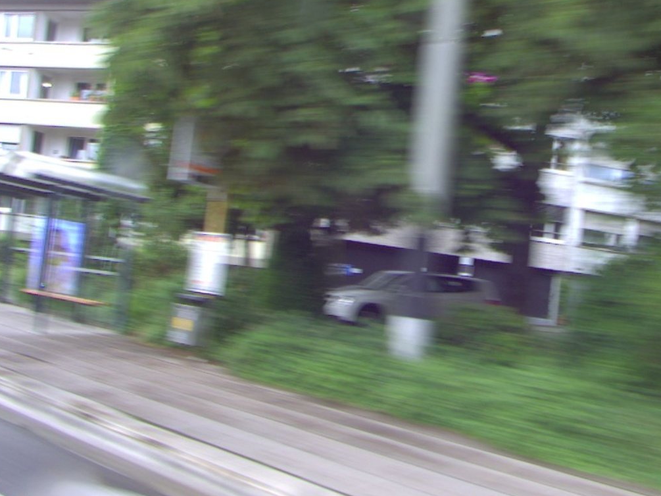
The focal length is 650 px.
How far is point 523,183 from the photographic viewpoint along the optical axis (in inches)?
512

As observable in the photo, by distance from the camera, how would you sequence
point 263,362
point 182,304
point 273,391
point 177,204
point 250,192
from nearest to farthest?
point 273,391
point 263,362
point 250,192
point 182,304
point 177,204

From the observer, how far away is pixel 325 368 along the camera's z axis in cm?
823

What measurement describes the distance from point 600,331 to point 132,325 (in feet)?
26.9

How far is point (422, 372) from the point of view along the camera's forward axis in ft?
25.5

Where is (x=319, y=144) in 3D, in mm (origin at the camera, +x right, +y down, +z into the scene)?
(-118, -1456, 9809)

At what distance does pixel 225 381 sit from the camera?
8378 millimetres

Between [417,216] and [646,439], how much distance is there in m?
3.85

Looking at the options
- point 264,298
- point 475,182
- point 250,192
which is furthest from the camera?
point 264,298

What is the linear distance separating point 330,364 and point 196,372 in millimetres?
1843

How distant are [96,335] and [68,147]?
27.5 metres

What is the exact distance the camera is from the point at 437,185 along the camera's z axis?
8.64 m

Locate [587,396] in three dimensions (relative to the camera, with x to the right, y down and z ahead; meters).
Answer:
(2.66, 1.48, 6.35)

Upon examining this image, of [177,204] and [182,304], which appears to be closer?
[182,304]

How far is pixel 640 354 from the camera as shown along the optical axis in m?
6.67

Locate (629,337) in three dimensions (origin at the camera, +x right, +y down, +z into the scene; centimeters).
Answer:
(337, 96, 688)

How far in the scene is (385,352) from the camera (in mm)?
8527

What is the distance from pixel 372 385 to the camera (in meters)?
7.90

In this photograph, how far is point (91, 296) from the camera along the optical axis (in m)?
14.5

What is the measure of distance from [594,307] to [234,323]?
6.04 m

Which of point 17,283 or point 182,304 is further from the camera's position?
point 17,283

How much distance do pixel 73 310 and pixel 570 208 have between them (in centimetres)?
2096
